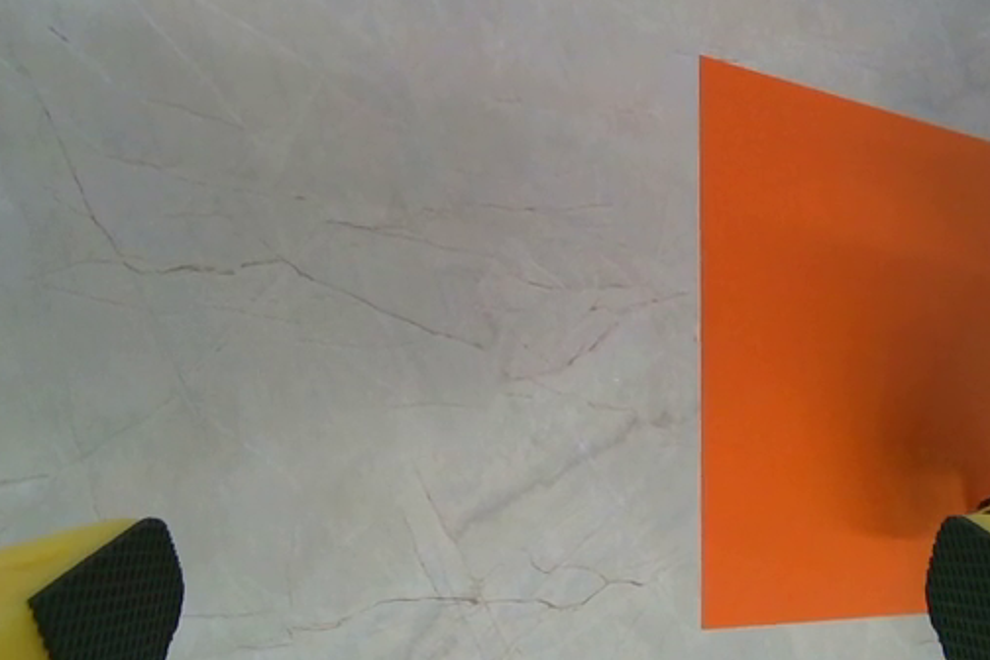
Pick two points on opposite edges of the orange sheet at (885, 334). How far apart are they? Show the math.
Real size: about 18.9 cm
Edge pixels: (885, 112), (887, 612)
Apparent size = sqrt((887 - 885)^2 + (612 - 112)^2) = 500 px
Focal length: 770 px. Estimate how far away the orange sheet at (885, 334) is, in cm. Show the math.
Distance = focal length * real size / apparent size = 770 * 18.9 / 500 = 29.1 cm
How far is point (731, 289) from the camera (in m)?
0.261
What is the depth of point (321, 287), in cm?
20.3
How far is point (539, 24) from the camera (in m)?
0.249
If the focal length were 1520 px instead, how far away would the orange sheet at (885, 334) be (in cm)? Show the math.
Distance = focal length * real size / apparent size = 1520 * 18.9 / 500 = 57.5 cm
